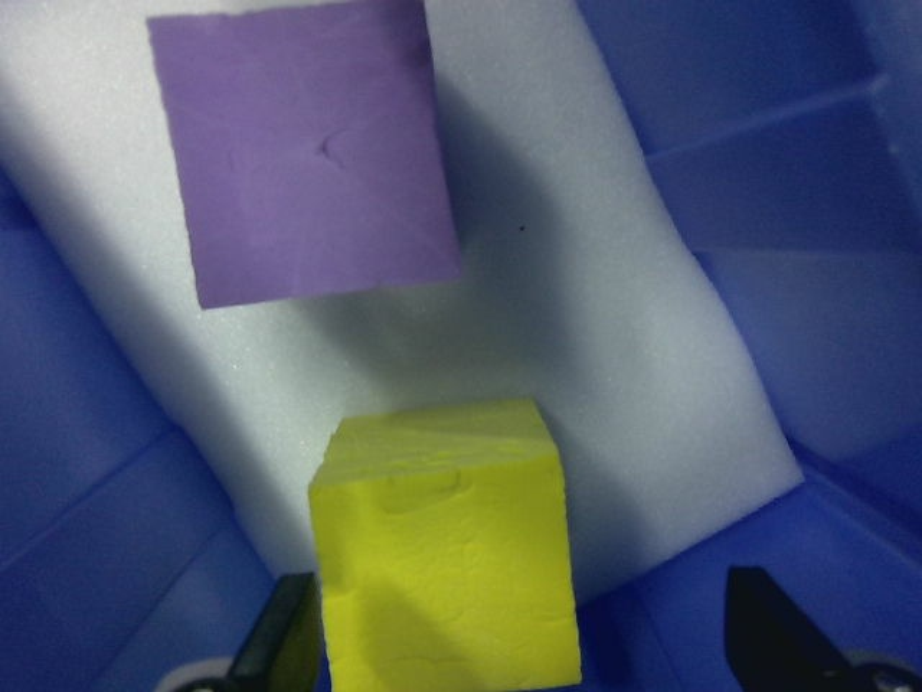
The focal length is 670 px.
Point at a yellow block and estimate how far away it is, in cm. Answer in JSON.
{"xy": [444, 548], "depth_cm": 15.6}
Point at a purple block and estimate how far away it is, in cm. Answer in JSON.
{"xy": [301, 152], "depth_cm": 13.9}
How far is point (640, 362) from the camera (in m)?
0.21
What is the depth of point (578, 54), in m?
0.20
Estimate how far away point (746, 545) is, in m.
0.22
